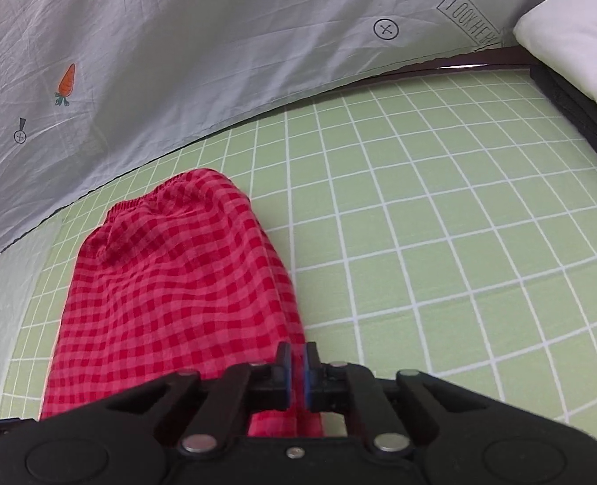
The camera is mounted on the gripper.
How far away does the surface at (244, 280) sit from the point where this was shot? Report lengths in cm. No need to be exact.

20

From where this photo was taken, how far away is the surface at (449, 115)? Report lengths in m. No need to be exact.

0.31

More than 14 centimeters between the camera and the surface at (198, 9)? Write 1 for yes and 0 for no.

1

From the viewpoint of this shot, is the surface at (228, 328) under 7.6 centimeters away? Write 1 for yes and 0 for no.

0

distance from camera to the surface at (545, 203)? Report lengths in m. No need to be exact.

0.21

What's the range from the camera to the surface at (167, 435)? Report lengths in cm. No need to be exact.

6

